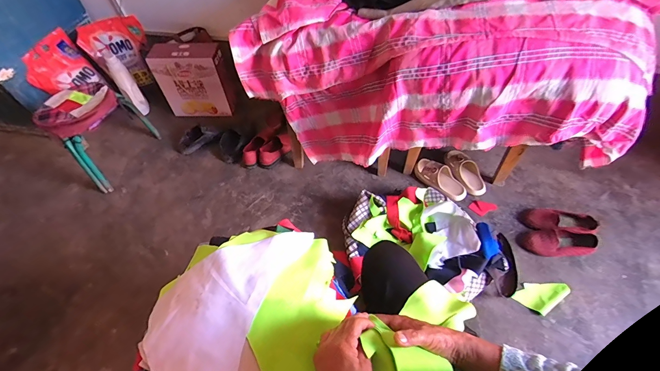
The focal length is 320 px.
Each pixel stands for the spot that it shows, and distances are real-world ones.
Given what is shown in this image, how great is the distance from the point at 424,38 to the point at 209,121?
107.9cm

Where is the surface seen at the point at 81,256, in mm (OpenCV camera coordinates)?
(-878, 252, 1098)

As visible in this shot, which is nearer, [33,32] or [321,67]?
[321,67]

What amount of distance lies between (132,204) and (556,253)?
1.540 m

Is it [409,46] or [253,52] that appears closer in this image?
[409,46]

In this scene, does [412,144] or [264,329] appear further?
[412,144]

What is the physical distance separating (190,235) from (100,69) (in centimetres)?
96.5

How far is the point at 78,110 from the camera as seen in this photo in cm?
112.5

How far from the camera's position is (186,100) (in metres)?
1.434

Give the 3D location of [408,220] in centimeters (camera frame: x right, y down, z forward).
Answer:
(26.4, 11.9, 106.3)

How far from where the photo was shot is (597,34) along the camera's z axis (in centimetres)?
75.6

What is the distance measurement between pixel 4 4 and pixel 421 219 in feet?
5.662

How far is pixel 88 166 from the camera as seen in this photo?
1.165 m

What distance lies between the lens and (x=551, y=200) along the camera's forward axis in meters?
1.180

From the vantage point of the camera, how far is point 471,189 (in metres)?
1.202

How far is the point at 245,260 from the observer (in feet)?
1.777

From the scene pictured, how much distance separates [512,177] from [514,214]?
17.0 centimetres

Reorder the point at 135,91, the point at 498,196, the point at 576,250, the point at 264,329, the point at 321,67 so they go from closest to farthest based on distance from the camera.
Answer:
the point at 264,329 → the point at 321,67 → the point at 576,250 → the point at 498,196 → the point at 135,91

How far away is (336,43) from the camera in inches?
34.73

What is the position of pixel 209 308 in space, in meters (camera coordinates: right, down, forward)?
(-0.190, 0.195, 0.492)

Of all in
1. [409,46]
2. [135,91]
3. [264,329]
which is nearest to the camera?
[264,329]

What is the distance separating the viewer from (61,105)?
115.8 cm

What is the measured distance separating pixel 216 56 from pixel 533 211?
1388 mm
